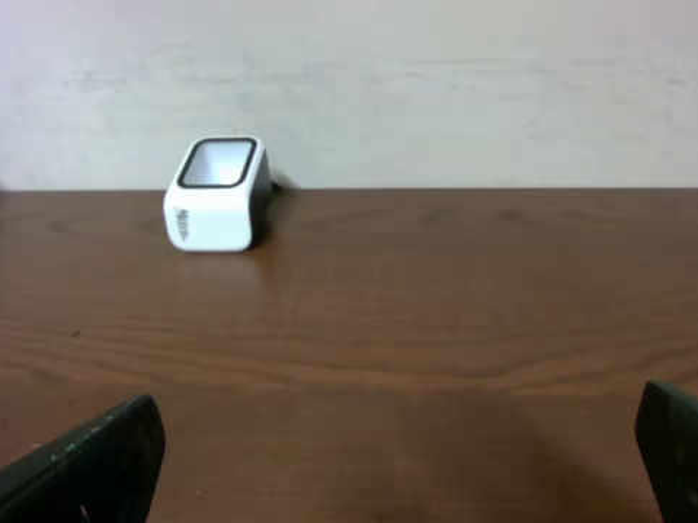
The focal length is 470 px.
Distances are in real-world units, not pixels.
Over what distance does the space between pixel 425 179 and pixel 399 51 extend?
155 millimetres

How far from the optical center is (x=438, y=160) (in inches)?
22.82

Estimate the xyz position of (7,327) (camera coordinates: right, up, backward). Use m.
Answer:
(-0.283, -0.055, -0.417)

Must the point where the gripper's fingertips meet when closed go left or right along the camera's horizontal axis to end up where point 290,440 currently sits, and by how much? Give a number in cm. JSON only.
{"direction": "left", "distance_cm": 4.3}

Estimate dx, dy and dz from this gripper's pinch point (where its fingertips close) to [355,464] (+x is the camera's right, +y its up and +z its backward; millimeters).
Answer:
(-4, -82, -177)

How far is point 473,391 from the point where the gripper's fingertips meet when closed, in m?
0.23

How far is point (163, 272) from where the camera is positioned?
0.47 metres

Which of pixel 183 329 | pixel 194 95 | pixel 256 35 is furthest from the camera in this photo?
pixel 194 95

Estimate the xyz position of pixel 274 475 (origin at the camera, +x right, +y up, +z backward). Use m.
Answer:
(-0.042, -0.122, -0.272)

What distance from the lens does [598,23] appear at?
476 millimetres

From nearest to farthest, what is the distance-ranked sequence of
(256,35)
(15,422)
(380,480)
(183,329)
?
(380,480)
(15,422)
(183,329)
(256,35)

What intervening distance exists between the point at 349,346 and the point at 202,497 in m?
0.14

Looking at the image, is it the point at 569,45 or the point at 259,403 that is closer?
the point at 259,403

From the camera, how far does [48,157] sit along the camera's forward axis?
65.6 centimetres

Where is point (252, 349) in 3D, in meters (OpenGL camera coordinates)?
(-0.072, -0.067, -0.365)

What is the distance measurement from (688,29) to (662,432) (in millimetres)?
560

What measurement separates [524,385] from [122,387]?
0.28m

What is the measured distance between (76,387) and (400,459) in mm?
236

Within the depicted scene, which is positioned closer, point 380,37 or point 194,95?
point 380,37

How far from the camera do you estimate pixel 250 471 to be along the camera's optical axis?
0.28m

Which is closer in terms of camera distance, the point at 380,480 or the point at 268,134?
the point at 380,480

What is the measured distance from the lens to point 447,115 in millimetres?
549

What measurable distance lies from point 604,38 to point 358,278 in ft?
1.22

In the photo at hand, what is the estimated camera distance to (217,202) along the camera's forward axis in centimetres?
46.8

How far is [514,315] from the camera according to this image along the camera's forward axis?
0.37 m

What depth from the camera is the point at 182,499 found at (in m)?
0.27

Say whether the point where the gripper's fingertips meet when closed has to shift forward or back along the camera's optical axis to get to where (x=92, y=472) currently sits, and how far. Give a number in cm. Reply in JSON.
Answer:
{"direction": "back", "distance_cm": 1.7}
